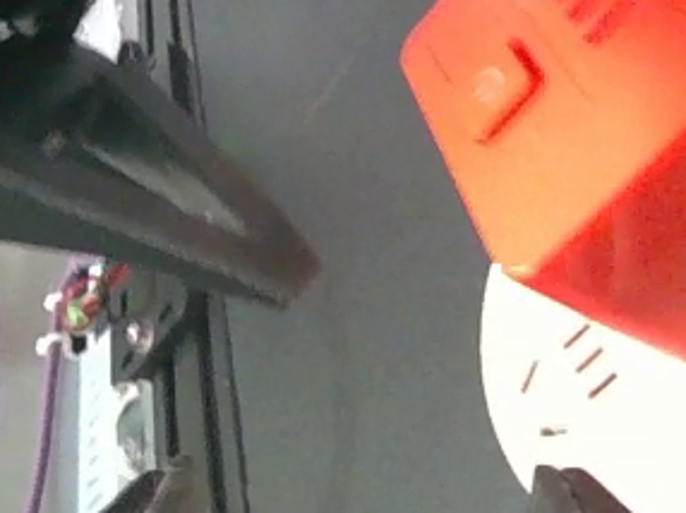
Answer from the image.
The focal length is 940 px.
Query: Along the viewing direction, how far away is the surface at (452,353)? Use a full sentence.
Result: The estimated depth of the surface at (452,353) from the camera is 26.6 centimetres.
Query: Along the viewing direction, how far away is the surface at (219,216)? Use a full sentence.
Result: The estimated depth of the surface at (219,216) from the camera is 17.1 centimetres.
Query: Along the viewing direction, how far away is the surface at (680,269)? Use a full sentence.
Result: The estimated depth of the surface at (680,269) from the camera is 12.6 centimetres.
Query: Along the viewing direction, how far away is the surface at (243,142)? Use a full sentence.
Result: The estimated depth of the surface at (243,142) from the camera is 42.3 centimetres.
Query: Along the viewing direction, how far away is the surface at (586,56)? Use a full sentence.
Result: The estimated depth of the surface at (586,56) from the camera is 12.4 centimetres.
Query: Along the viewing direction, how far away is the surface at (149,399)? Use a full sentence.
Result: The estimated depth of the surface at (149,399) from the camera is 41.6 centimetres.
